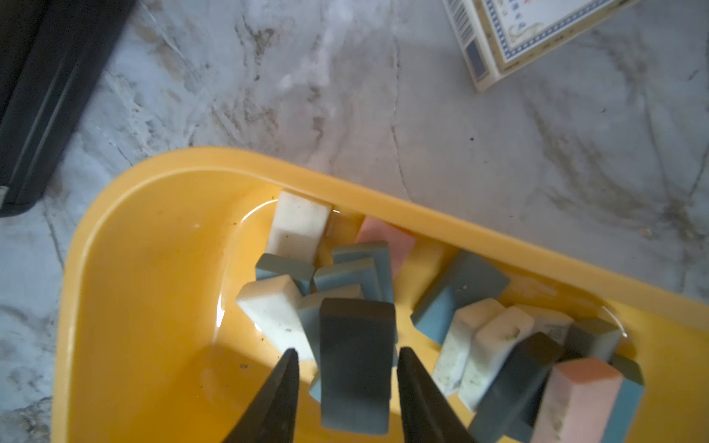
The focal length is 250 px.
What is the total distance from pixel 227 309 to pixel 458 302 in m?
0.121

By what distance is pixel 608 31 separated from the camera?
10.4 cm

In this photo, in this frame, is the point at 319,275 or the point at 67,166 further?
the point at 67,166

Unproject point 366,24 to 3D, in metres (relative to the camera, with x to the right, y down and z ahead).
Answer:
(0.007, -0.082, 0.111)

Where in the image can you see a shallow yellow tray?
(153, 200)

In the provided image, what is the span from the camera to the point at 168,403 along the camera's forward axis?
12.5 centimetres

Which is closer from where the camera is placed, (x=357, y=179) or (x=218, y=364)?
(x=357, y=179)

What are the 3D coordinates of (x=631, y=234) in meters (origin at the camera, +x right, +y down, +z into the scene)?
(0.133, 0.006, 0.117)

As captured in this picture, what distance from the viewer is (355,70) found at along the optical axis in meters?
0.115

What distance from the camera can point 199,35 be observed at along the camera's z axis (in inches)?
4.66

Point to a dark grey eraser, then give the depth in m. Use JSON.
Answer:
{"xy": [356, 363], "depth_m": 0.081}

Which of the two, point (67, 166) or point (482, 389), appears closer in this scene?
point (482, 389)

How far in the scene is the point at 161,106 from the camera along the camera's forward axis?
0.413ft

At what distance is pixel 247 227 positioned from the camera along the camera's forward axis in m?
0.129

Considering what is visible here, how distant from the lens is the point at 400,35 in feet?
0.364

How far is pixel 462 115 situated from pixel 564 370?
10.3cm

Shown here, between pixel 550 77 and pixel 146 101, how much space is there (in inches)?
7.54

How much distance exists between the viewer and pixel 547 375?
0.093 m

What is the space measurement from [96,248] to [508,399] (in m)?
0.145
